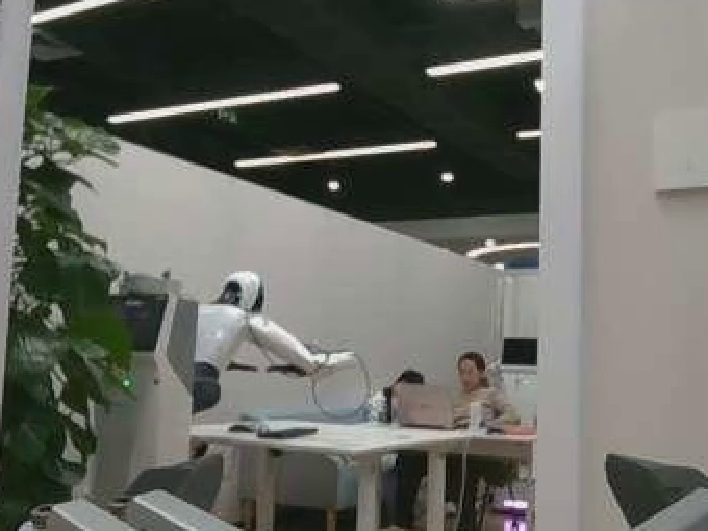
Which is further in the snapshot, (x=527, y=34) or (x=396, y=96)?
(x=396, y=96)

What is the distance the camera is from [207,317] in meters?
3.064

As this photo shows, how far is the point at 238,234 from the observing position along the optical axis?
470.6 cm

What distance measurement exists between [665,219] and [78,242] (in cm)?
179.5

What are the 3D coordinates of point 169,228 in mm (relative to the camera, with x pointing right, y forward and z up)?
(-969, 4338, 197)

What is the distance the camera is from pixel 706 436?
892mm

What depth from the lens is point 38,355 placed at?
1940 mm

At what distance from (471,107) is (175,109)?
253.4cm

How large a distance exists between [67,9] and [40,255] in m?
3.671

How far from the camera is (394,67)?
20.230 ft

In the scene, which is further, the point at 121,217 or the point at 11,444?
the point at 121,217

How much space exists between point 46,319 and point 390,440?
1619 mm

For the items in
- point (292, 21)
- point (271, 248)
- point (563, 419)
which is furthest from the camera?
point (292, 21)

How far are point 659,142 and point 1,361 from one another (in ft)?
4.245

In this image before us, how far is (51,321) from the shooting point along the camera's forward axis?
2.459m

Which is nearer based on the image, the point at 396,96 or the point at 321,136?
the point at 396,96

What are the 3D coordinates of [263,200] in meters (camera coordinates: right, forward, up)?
(-0.539, 4.891, 0.382)

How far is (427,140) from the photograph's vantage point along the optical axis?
6.683 metres

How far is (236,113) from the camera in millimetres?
7363

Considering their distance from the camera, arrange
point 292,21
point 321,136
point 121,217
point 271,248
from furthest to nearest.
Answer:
point 321,136
point 292,21
point 271,248
point 121,217

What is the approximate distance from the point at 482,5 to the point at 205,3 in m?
2.037

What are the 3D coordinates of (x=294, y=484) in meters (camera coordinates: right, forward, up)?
(-0.333, 4.547, -1.214)

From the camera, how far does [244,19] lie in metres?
6.325
